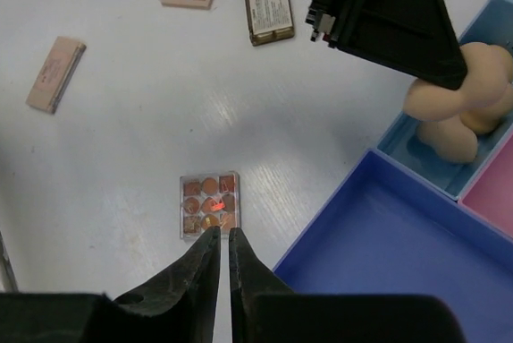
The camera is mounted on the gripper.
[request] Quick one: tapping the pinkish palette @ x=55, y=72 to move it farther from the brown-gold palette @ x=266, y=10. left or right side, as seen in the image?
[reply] right
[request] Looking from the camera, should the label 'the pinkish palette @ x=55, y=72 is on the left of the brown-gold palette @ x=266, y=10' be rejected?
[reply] no
